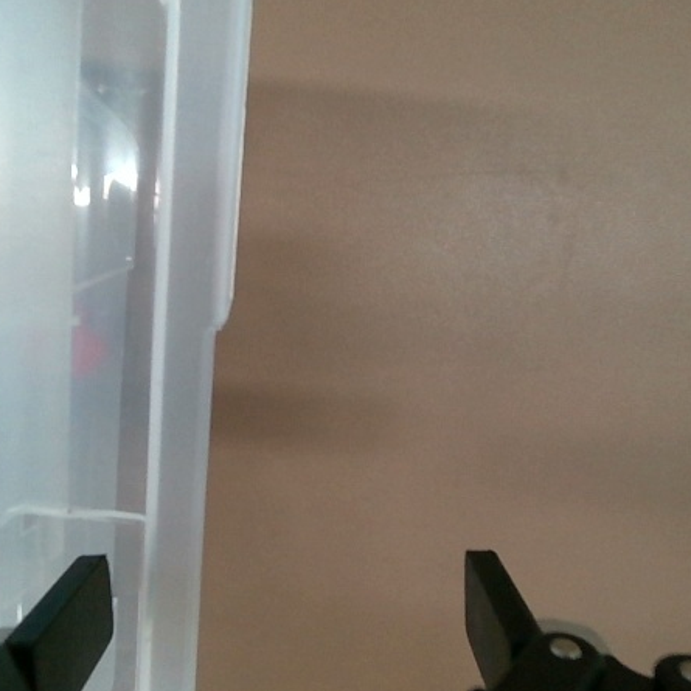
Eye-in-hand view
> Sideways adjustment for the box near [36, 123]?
11.7 centimeters to the left
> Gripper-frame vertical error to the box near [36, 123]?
14.4 centimeters up
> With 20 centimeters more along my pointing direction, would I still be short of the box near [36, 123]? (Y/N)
N
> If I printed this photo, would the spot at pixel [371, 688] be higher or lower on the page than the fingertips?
lower
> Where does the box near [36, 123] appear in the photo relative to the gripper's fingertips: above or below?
above
